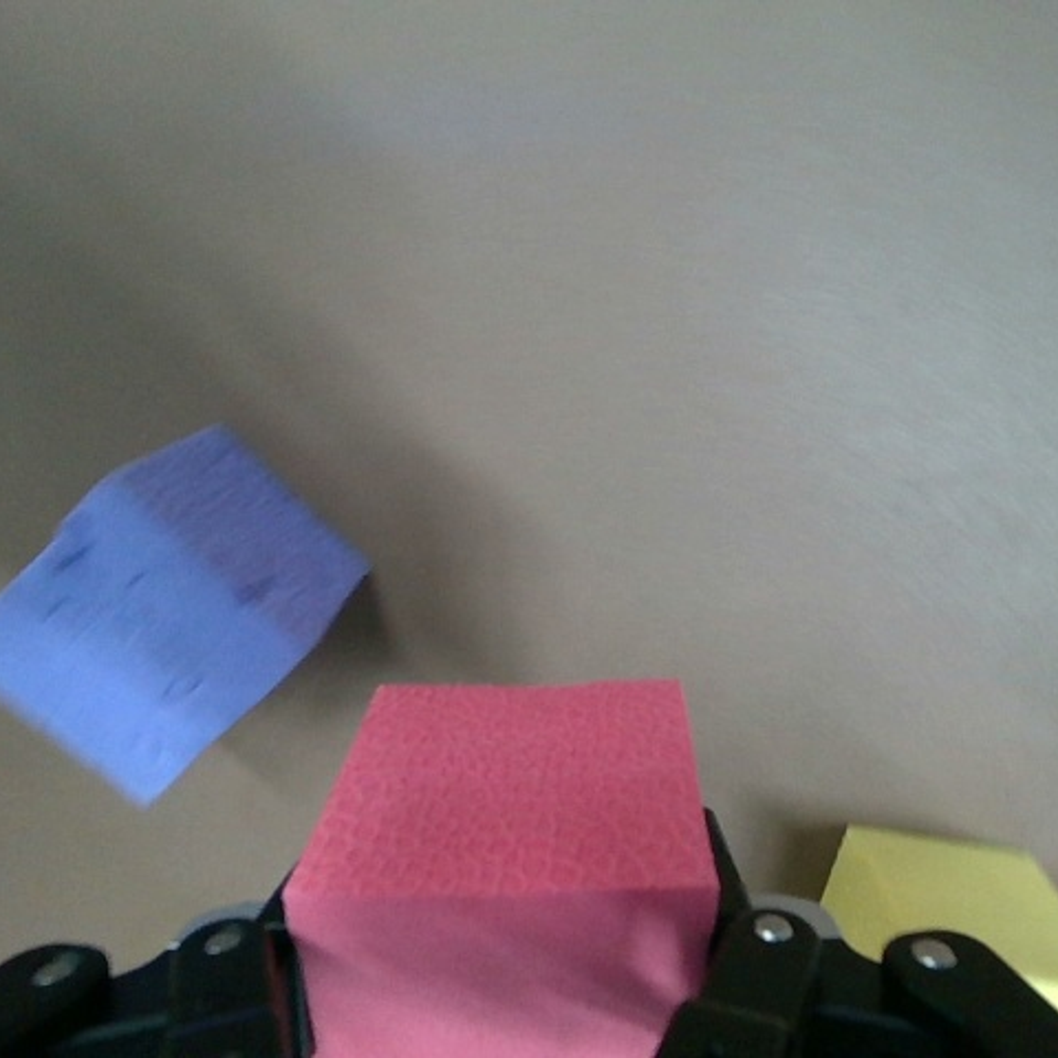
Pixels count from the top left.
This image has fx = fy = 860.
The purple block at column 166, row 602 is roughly 0.057 m across.
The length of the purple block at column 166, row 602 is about 0.083 m.
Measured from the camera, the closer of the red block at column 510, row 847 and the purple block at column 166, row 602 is the red block.
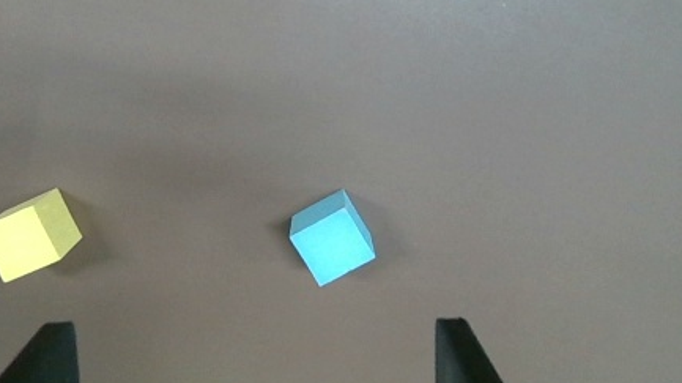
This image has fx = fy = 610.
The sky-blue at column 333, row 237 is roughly 0.069 m across.
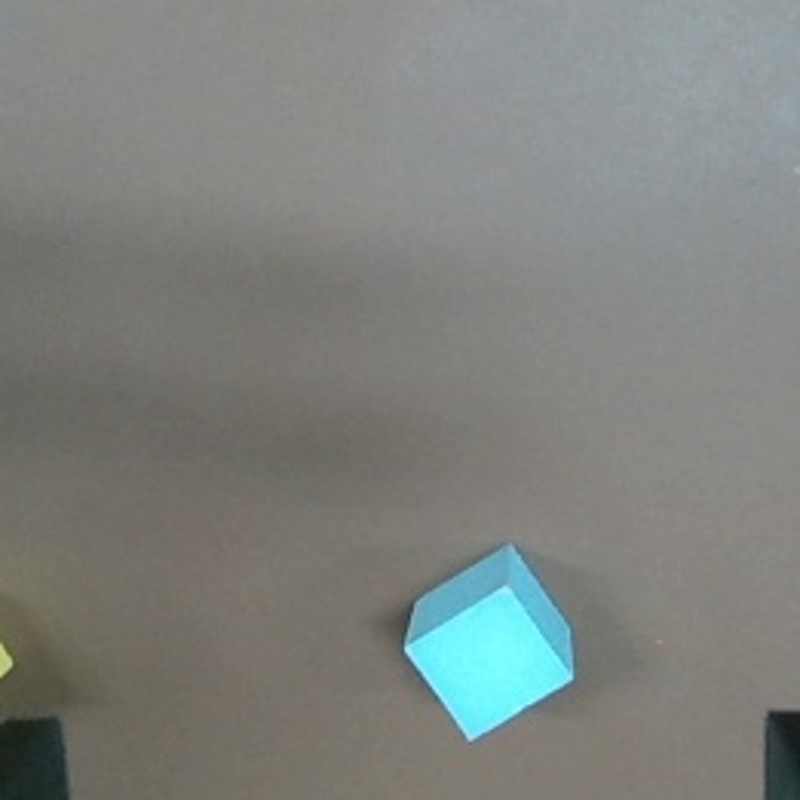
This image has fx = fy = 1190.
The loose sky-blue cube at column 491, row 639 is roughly 0.074 m across.
